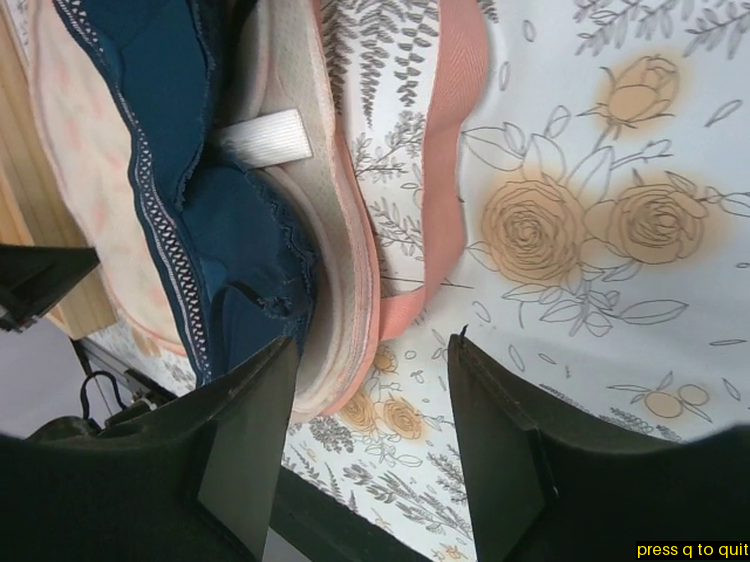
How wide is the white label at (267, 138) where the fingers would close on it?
About 0.9 inches.

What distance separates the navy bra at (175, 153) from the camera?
About 9.1 inches.

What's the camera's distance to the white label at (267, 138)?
That's 8.6 inches.

